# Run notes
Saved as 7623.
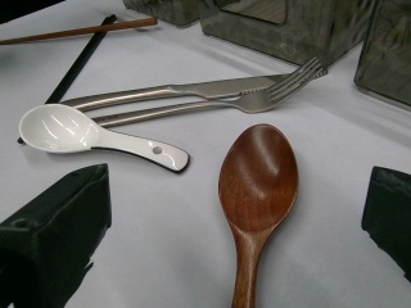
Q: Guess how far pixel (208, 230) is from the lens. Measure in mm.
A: 145 millimeters
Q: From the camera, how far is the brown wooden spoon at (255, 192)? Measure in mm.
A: 143 millimeters
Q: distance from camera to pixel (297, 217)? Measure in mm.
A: 141 millimeters
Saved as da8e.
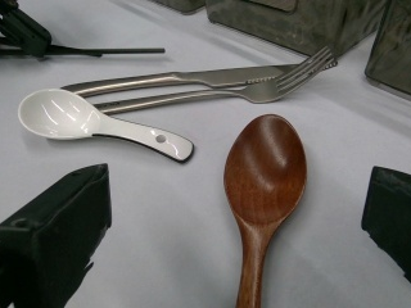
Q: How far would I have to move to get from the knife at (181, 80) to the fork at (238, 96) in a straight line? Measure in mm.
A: 50 millimeters
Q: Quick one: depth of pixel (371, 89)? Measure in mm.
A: 187 millimeters
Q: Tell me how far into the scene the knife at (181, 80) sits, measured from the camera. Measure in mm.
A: 222 millimeters
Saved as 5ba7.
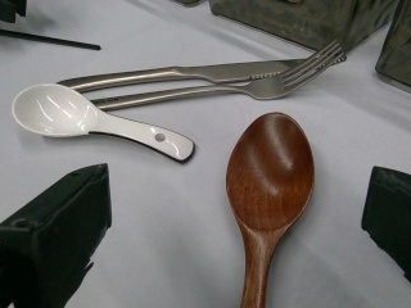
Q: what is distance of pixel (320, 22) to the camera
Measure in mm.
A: 194 millimeters
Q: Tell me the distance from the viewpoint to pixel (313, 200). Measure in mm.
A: 134 millimeters
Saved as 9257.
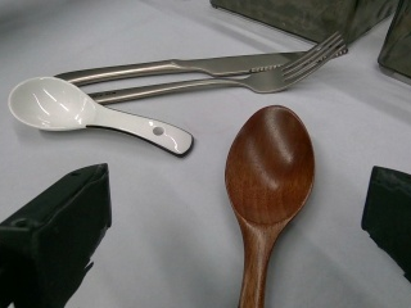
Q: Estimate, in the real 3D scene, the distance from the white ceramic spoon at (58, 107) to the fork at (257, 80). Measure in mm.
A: 136 millimeters
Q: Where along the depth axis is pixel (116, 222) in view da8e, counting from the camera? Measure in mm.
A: 150 millimeters
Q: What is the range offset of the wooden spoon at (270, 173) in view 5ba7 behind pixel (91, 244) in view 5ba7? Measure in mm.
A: 63 millimeters
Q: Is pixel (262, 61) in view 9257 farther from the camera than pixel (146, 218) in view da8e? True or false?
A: true
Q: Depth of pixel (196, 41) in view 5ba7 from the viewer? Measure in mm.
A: 251 millimeters
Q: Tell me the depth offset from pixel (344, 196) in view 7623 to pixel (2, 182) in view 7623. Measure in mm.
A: 56 millimeters
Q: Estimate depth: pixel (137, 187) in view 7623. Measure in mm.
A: 173 millimeters
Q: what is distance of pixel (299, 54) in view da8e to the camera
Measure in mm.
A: 226 millimeters
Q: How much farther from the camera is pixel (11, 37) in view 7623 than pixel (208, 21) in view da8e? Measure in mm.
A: 117 millimeters
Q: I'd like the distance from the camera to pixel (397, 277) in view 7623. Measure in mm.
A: 114 millimeters
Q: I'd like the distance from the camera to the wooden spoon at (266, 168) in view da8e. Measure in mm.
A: 144 millimeters
